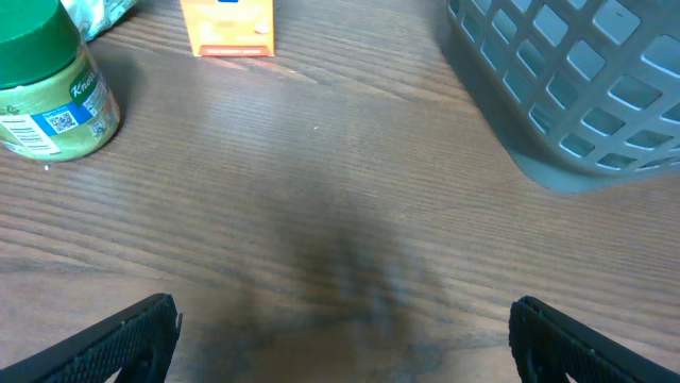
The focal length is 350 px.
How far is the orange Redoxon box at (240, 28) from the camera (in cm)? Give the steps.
Real span: about 6.6 cm
Edge pixels: (187, 28), (273, 28)
Apparent span = 273 - 187 = 86 px
Depth = focal length * real span / apparent span = 350 * 6.6 / 86 = 26.9 cm
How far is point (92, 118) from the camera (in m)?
0.21
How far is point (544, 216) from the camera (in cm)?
24.9
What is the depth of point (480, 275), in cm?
21.6
